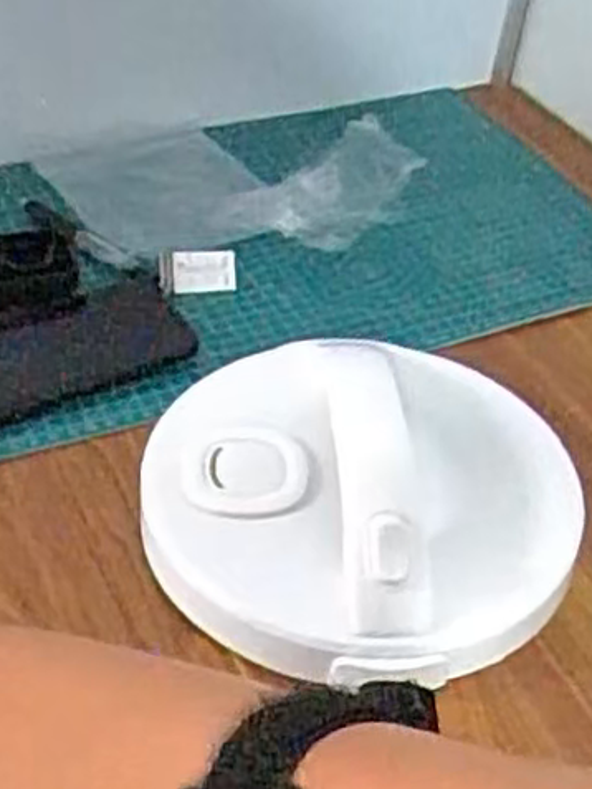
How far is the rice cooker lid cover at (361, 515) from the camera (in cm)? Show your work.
Edges: (138, 512), (585, 512)
True span ~ 20.4 cm
Span in the image = 585 - 138 = 447 px
Focal length ~ 1100 px
Distance from the camera = focal length * true span / span in the image = 1100 * 20.4 / 447 = 50.2 cm
